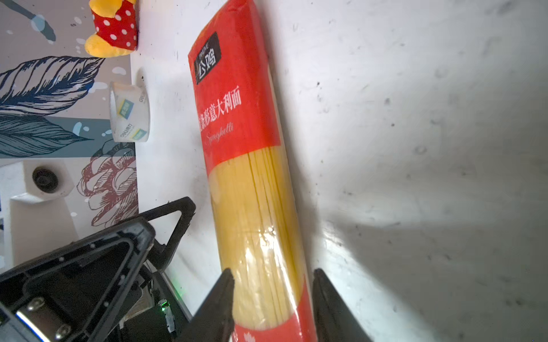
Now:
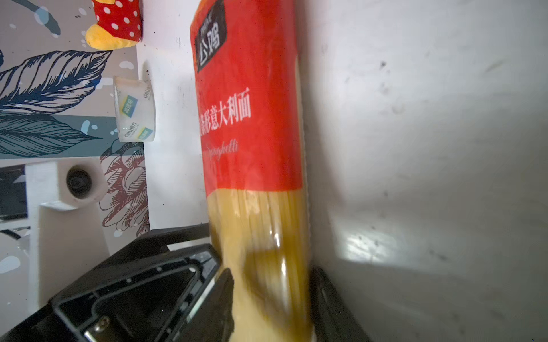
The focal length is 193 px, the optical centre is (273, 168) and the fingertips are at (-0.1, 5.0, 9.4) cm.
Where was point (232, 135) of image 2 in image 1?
[228, 120]
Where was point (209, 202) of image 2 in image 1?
[210, 178]
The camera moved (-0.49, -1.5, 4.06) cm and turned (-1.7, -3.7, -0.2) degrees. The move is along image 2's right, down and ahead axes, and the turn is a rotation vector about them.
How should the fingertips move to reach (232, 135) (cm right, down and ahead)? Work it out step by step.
In image 1: (228, 120)
Lens distortion: small, but non-square pixels can throw off triangulation
Depth ≈ 9.3 cm
Right of the camera = (x − centre x) × depth / focal length = (232 − 273) × 9.3 / 193 = -2.0 cm
Down from the camera = (y − centre y) × depth / focal length = (135 − 168) × 9.3 / 193 = -1.6 cm
Offset = (right, down, depth) − fingertips = (-2.0, -1.6, 9.3) − (-0.1, 5.0, 9.4) = (-1.9, -6.6, -0.1) cm
Between the fingers? no
